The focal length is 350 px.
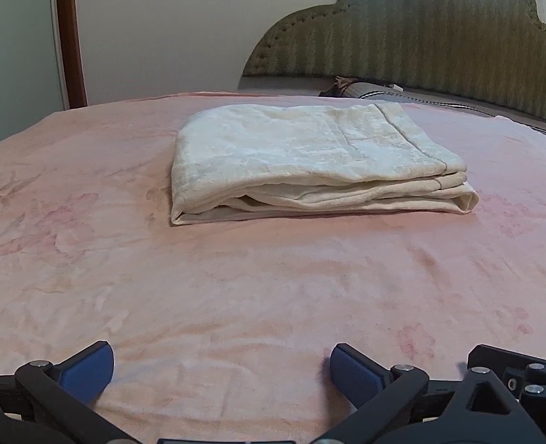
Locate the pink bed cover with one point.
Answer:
(184, 286)

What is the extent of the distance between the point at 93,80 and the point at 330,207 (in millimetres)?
1575

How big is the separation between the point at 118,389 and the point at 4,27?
1.331 metres

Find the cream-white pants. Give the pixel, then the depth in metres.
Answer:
[307,163], 0.265 metres

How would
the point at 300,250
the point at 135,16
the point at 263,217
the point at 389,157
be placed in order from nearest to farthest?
the point at 300,250 → the point at 263,217 → the point at 389,157 → the point at 135,16

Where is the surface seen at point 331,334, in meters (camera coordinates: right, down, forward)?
(0.028, 0.051, 0.157)

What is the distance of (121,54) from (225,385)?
5.321 feet

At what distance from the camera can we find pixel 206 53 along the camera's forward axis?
55.48 inches

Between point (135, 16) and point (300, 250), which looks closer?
point (300, 250)

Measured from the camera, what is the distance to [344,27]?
1374 mm

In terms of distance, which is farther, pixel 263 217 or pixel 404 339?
pixel 263 217

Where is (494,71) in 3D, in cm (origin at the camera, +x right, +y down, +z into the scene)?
(116.4, -80.4, 147.3)

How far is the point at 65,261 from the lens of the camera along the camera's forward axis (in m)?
0.192

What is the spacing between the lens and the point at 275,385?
13.1 centimetres

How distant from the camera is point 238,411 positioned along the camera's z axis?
120 millimetres

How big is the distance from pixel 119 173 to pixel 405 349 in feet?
0.927

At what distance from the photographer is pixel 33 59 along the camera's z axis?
106.7 cm

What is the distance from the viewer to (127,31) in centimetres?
132.7

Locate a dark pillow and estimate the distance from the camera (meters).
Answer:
(364,90), 1.271 meters

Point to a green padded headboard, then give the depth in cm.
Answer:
(444, 40), 140.7 cm

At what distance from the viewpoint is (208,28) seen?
1.358 m
